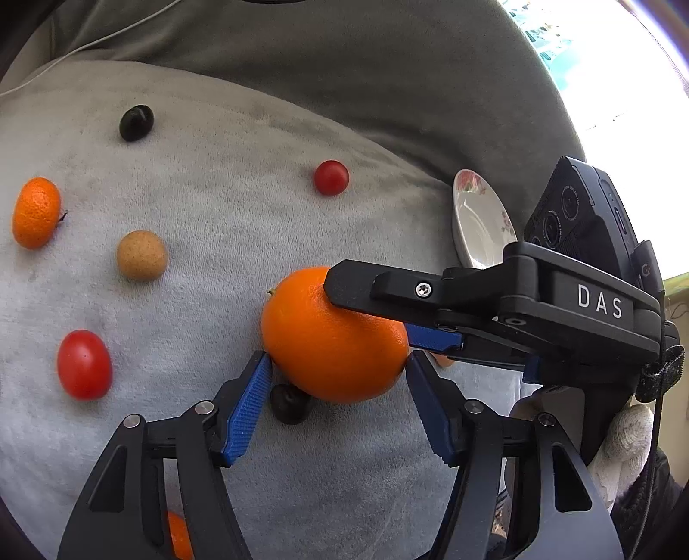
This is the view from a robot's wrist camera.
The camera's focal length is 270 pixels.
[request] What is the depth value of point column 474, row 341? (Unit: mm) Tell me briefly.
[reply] The camera is separated from point column 474, row 341 by 141mm.
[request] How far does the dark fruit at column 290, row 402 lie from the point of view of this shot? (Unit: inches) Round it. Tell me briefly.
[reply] In camera coordinates, the dark fruit at column 290, row 402 has a depth of 5in.
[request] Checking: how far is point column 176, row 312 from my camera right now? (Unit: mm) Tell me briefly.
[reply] Point column 176, row 312 appears at a camera distance of 117mm.
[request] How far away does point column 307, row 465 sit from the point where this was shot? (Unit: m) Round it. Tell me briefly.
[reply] Point column 307, row 465 sits 0.13m from the camera.
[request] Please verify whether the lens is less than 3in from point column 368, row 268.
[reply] Nope.
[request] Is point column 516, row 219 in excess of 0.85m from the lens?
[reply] Nope.
